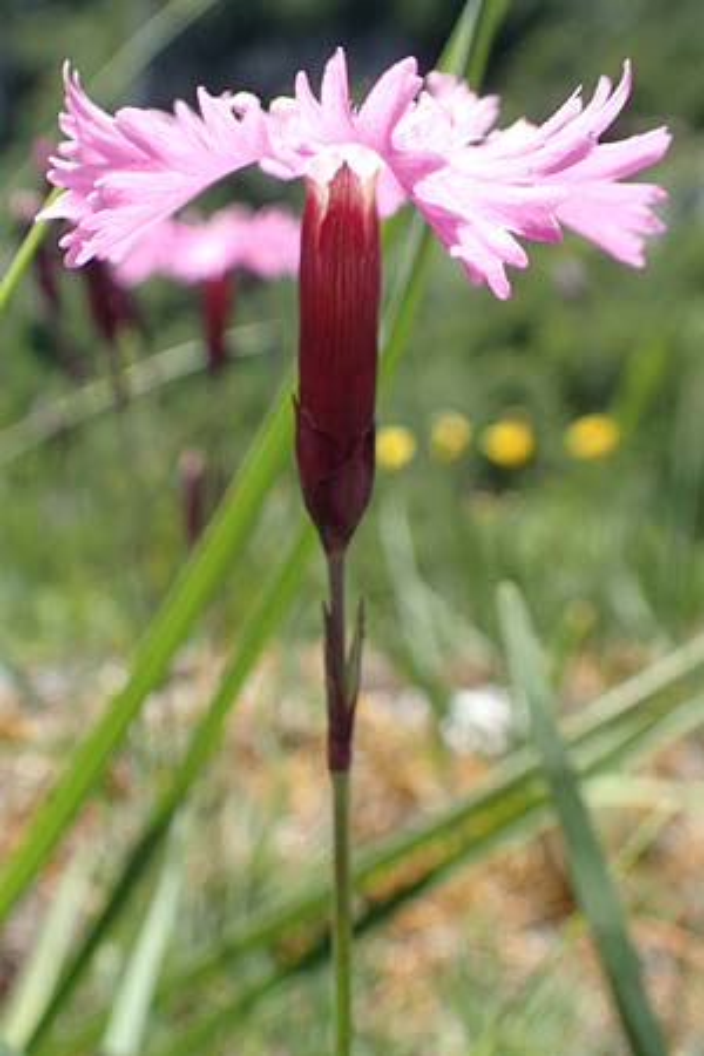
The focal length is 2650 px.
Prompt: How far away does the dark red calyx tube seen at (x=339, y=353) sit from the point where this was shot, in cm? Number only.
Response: 14.0

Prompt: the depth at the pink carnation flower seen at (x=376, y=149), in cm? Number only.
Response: 13.5

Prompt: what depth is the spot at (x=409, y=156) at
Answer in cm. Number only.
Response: 13.4

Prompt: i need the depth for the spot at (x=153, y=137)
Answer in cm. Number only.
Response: 13.3

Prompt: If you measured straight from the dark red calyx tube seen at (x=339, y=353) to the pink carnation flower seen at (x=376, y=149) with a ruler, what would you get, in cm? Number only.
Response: 1.1

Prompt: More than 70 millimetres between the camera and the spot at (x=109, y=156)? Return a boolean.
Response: True

